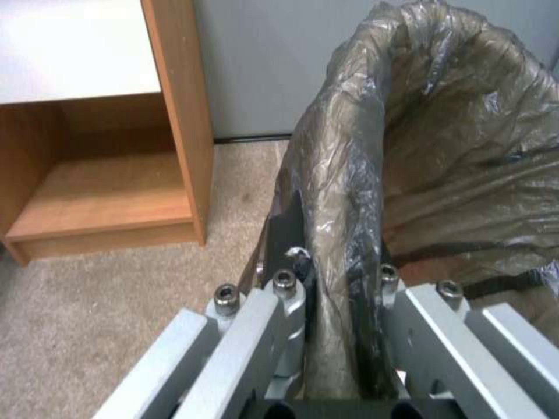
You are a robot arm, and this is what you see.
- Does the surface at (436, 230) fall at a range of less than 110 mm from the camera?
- No
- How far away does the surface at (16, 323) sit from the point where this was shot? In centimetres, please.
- Roughly 51.0 cm
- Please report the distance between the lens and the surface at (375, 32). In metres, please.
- Roughly 0.132 m
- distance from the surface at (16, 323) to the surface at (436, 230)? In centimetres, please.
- Roughly 67.8 cm
